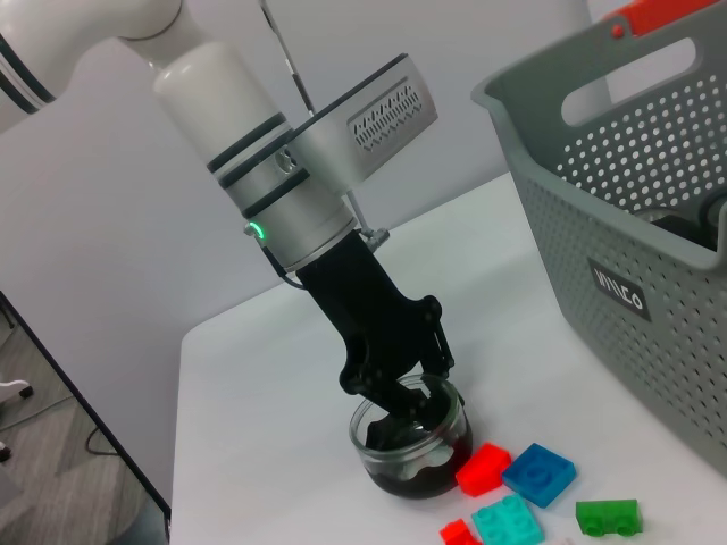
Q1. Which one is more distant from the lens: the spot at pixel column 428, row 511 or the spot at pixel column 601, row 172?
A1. The spot at pixel column 601, row 172.

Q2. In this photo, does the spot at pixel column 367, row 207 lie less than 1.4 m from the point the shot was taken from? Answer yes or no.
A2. Yes.

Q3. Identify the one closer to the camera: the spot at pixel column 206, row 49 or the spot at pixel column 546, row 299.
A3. The spot at pixel column 206, row 49.

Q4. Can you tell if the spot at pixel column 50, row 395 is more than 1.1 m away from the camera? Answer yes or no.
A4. Yes.

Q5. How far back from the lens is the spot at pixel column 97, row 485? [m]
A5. 1.948 m.

